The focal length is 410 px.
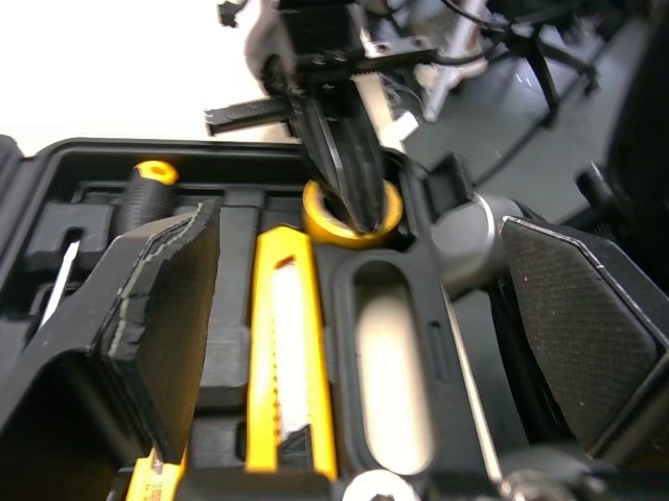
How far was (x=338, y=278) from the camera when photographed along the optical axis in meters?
0.17

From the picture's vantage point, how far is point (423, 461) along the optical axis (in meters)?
0.14

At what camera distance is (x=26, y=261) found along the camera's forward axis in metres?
0.16

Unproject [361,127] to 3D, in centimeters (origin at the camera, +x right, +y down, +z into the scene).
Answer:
(1.2, -5.6, 18.9)

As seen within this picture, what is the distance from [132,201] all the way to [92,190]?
0.126 feet

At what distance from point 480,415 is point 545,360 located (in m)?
0.09

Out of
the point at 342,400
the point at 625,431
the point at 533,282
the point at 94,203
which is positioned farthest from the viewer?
the point at 94,203

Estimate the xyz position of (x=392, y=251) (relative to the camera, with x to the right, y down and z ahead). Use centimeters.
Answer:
(2.5, 0.1, 17.8)

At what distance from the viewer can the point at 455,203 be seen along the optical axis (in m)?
0.19

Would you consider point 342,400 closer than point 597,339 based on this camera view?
No

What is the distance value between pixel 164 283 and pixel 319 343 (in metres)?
0.10

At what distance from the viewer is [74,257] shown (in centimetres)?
16.7

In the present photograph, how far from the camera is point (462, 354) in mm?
170

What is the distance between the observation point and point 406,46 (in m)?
0.20

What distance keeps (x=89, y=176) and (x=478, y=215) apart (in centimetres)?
28.8

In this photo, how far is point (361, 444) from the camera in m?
0.13

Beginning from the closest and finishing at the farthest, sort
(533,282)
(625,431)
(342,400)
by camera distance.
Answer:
(625,431), (533,282), (342,400)

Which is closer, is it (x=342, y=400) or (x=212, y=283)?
(x=212, y=283)

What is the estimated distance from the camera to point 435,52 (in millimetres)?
204

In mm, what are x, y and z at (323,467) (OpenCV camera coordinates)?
(-4, 69, 129)

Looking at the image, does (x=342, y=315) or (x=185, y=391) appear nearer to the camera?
(x=185, y=391)

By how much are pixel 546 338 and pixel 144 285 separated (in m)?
0.07

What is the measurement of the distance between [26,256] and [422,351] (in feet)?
0.53
